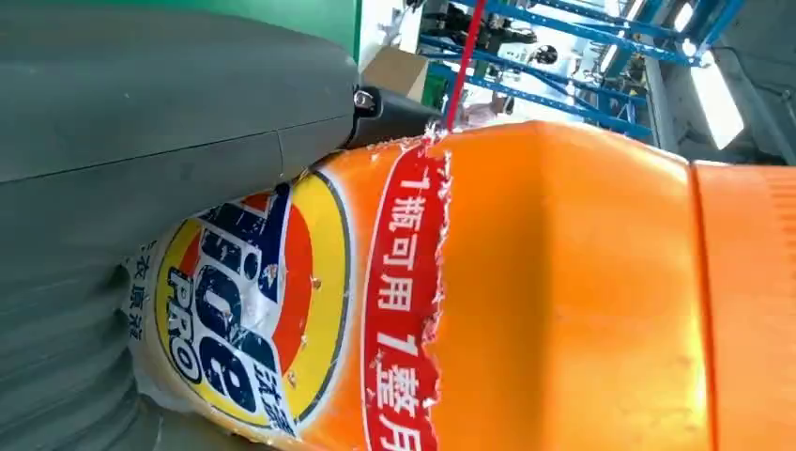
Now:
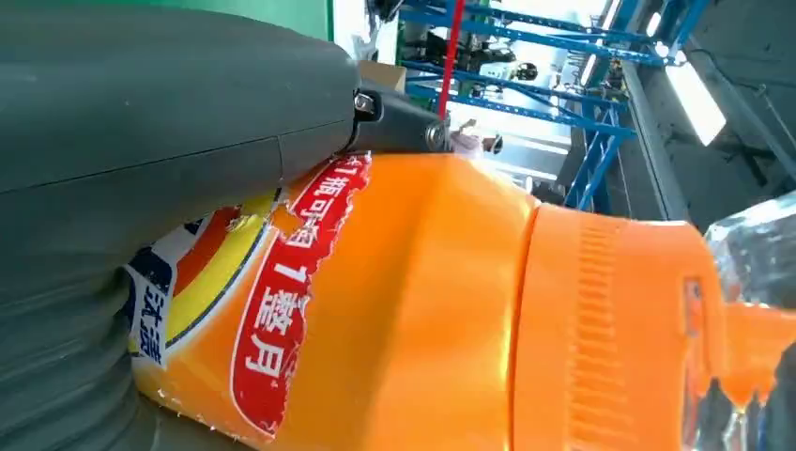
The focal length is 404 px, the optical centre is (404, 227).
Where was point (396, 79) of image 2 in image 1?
[418, 70]
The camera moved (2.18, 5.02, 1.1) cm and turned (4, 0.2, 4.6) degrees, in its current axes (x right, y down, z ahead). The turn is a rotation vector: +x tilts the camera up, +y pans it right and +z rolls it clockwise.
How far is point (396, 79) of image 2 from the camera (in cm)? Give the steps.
Same point in image 1: (418, 70)
Lens distortion: small
Without the rotation = (418, 70) rotated by (-4, -0.2, -4.6) degrees = (405, 101)
Shift in y = 101 - 79 = 22 px
Pixels from centre = 101 - 227 = -126 px
Depth = (focal length × move down - pixels from centre × move ahead) / shift = (404 × 5.02 - (-126) × 1.1) / 22 = (2028.08 - (-138.6)) / 22 = 2166.68 / 22 = 98.5 cm
